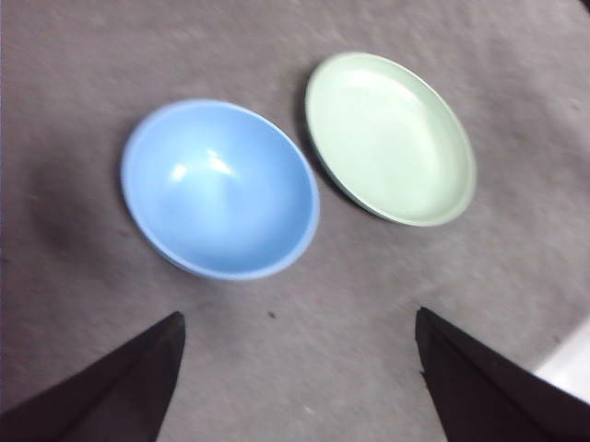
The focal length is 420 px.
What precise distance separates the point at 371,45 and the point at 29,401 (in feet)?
1.722

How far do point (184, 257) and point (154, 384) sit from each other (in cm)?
17.8

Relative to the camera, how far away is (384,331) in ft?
1.215

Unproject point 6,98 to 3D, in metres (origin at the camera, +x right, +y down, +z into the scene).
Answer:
(-0.220, -0.092, 0.312)

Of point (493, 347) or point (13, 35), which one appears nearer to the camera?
point (13, 35)

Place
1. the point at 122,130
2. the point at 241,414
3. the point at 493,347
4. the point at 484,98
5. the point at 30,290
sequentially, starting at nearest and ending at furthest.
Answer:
1. the point at 30,290
2. the point at 241,414
3. the point at 122,130
4. the point at 493,347
5. the point at 484,98

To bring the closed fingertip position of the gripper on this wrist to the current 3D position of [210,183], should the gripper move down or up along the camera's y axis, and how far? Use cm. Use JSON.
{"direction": "up", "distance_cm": 6.1}

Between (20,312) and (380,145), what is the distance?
35.1cm

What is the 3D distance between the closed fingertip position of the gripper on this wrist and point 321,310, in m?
0.235

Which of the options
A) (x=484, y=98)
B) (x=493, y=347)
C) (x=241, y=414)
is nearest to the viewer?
(x=241, y=414)

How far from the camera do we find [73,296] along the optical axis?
0.923 feet

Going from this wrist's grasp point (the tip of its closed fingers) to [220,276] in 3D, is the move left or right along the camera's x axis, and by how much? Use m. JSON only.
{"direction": "left", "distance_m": 0.054}

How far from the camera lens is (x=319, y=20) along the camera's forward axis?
49.4 cm

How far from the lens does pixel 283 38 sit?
457 millimetres

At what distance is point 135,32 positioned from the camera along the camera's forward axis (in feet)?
1.250

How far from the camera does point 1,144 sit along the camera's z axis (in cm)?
29.9

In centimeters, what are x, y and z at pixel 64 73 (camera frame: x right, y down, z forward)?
(-19.1, -12.0, 33.8)

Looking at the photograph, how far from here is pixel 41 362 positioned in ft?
0.852

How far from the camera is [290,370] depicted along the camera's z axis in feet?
1.058

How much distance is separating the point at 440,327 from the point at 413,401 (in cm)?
28.6

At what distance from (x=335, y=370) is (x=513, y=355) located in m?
0.204

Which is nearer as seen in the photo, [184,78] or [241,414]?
[241,414]

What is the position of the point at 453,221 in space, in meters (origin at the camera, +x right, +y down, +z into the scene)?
(0.166, 0.000, 0.461)

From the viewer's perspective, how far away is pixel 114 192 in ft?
1.053

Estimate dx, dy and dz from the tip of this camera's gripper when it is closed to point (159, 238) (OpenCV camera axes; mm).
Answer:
(-95, -18, 153)

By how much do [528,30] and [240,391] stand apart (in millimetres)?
739
